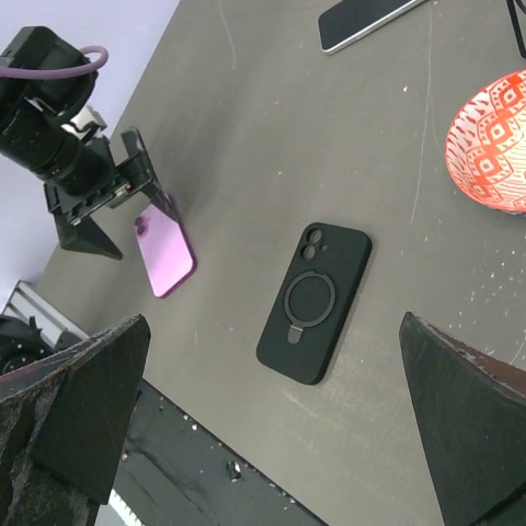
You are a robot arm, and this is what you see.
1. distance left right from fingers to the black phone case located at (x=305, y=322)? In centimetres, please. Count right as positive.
2.3
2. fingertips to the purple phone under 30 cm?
Nope
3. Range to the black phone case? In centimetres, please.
39.9
